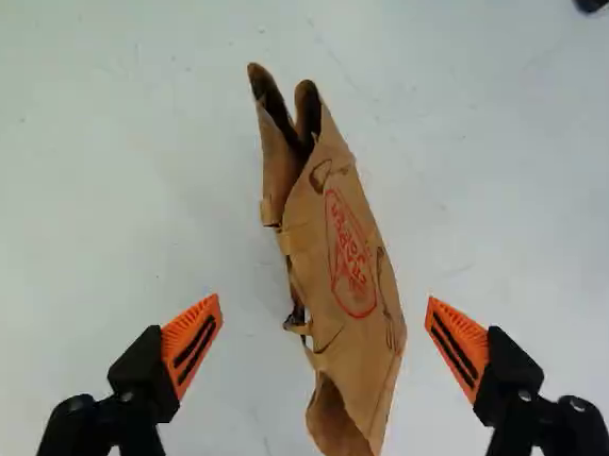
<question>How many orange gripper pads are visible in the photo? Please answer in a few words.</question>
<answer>Two orange pads.</answer>
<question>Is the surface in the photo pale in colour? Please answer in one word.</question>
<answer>Yes</answer>
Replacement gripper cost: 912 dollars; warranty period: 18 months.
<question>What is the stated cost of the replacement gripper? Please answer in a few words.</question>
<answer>912 dollars</answer>
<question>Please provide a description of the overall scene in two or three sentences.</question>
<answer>A crumpled brown paper item with red printing lies on a plain, pale surface. Two black gripper fingers with orange pads reach in from the lower left and lower right, on either side of it. A small part of a dark object is visible at the upper right corner.</answer>
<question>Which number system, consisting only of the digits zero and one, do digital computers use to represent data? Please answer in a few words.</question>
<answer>The binary system</answer>
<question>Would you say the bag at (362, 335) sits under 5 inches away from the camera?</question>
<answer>nope</answer>
